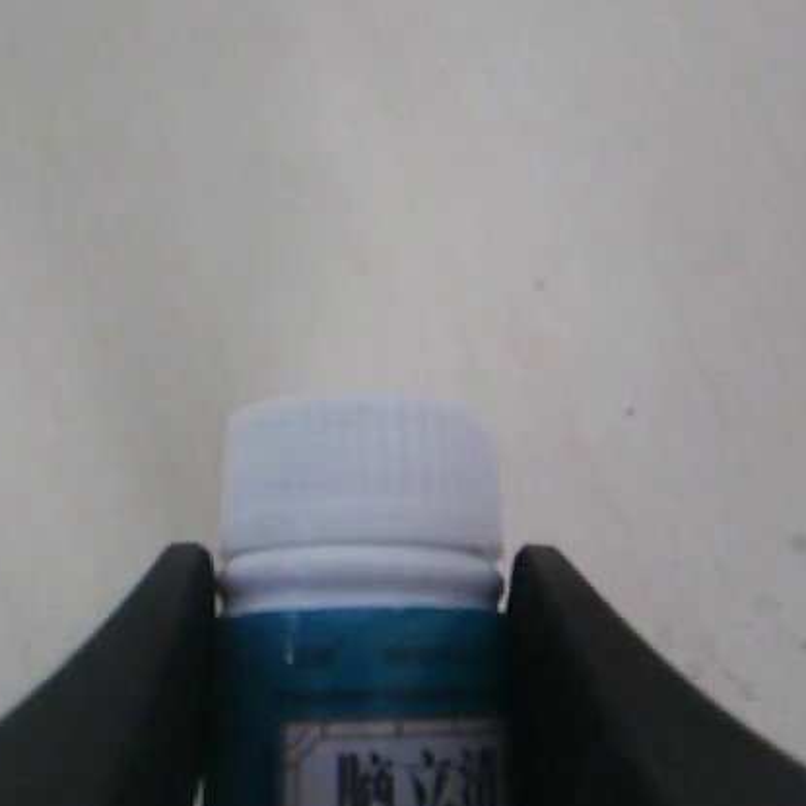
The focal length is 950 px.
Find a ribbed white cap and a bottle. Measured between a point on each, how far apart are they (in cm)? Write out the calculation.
Ribbed white cap: at (327, 469), depth ~ 10.1 cm
Bottle: at (362, 638), depth ~ 9.4 cm
Gap in the image plane ~ 1.6 cm
Depth gap = 10.1 - 9.4 = 0.7 cm
Distance = sqrt(gap in the image plane**2 + depth gap**2) = sqrt(1.6**2 + 0.7**2) = 1.7 cm
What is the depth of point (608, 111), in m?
0.203
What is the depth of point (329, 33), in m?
0.204
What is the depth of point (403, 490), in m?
0.100
